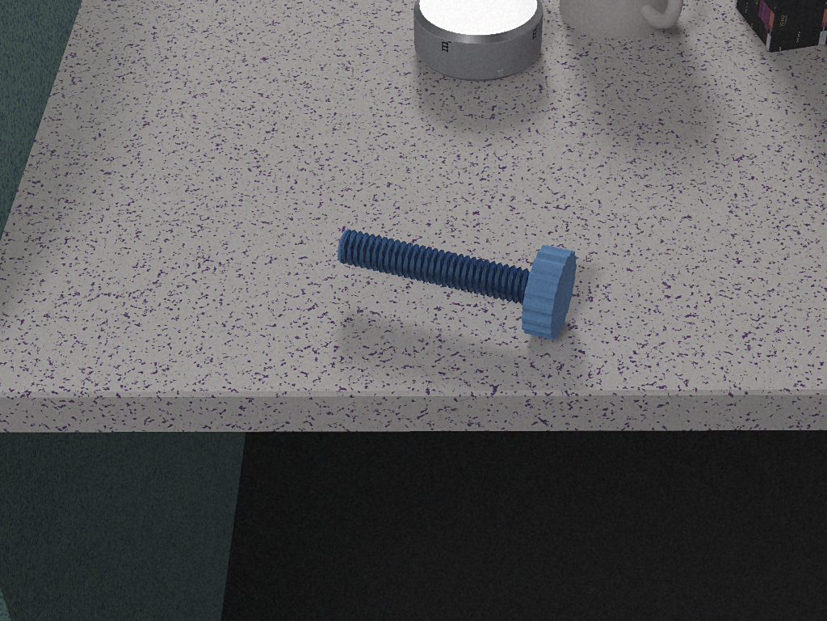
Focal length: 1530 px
[request] Say the depth of the can located at (477, 36). (in inches) Round it. Number only.
[reply] 38
[request] How far is the bolt located at (475, 276) from where the picture was taken (inches)? Round it. Number only.
[reply] 32
[request] The surface at (522, 283) is how far from the camera (inches)? Round it. Number only.
[reply] 32
[request] Camera distance of the surface at (180, 137) (inches)? Round it. Number only.
[reply] 38
